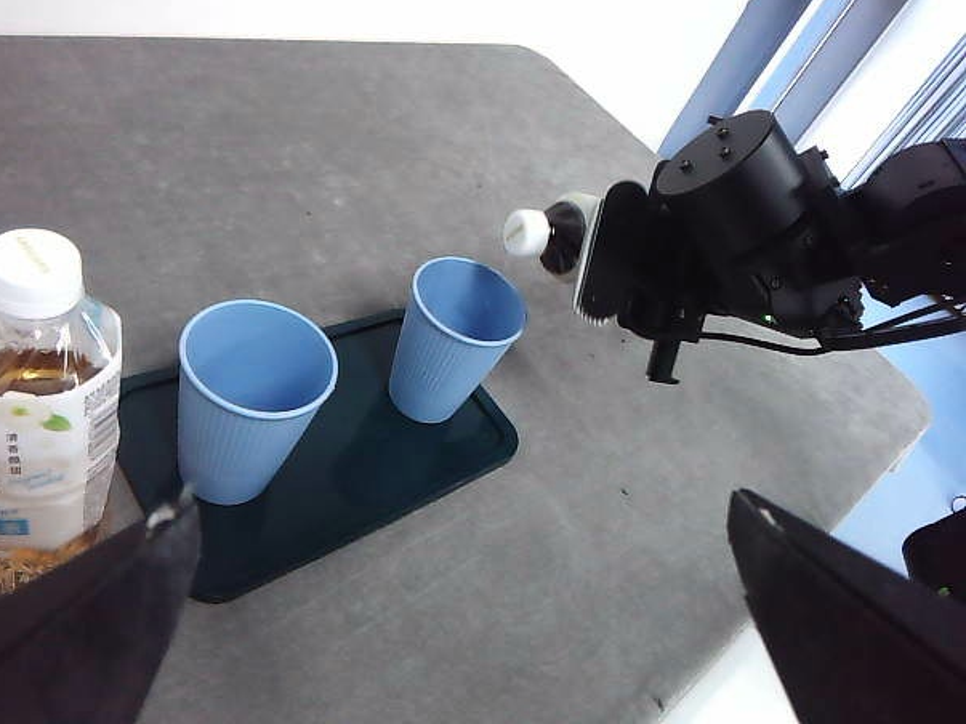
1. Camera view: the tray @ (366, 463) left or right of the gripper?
Left.
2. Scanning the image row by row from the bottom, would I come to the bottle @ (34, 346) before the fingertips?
No.
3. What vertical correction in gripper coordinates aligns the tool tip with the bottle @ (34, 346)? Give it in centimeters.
Go 2.4 cm down.
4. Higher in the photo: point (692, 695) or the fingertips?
The fingertips are higher in the photo.
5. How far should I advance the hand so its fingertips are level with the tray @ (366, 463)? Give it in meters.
Close to 0.333 m.
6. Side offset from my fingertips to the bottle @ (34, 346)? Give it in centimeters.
For the bottle @ (34, 346): 15.7 cm left.
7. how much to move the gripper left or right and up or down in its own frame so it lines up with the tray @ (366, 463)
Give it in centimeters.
Move 6.9 cm left and 18.3 cm down.
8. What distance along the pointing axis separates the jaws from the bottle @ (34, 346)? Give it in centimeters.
Close to 14.2 cm.
